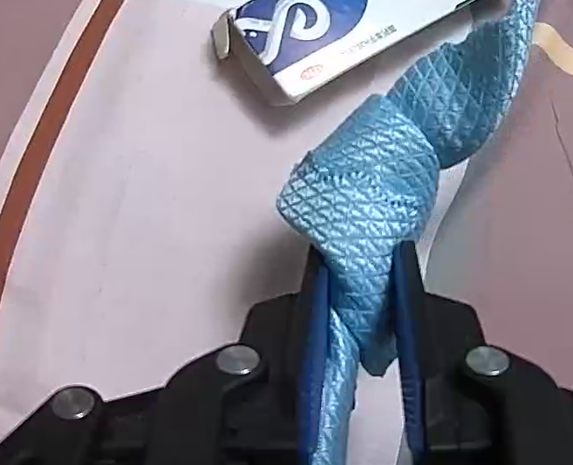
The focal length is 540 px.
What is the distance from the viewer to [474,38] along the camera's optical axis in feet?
0.370

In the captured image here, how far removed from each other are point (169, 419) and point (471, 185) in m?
0.146

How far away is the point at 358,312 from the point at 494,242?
0.285 feet

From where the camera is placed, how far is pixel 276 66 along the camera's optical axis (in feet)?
0.553

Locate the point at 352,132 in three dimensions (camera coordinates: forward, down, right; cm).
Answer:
(12.4, -2.4, 1.6)

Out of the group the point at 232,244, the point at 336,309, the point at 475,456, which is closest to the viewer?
the point at 475,456

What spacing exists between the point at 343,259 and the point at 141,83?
0.110 m

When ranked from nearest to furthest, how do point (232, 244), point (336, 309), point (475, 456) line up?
point (475, 456)
point (336, 309)
point (232, 244)

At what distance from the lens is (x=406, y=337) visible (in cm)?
9.2

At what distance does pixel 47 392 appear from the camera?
0.147 metres

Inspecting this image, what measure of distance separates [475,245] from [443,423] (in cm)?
11.6

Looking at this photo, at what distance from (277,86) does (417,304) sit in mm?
97

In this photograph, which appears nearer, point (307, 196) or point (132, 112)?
point (307, 196)

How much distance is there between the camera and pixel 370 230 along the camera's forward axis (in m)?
0.115

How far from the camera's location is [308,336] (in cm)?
9.1

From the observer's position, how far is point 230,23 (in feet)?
0.567

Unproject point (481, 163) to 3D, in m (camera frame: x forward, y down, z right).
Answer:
(0.187, -0.024, 0.072)

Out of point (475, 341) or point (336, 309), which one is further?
point (336, 309)

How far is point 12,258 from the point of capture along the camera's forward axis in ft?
0.515

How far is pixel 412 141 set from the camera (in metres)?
0.122

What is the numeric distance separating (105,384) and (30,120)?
0.092 meters

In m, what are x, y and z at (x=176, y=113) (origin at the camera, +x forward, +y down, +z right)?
(0.179, -0.040, -0.038)

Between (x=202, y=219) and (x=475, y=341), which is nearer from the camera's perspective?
(x=475, y=341)
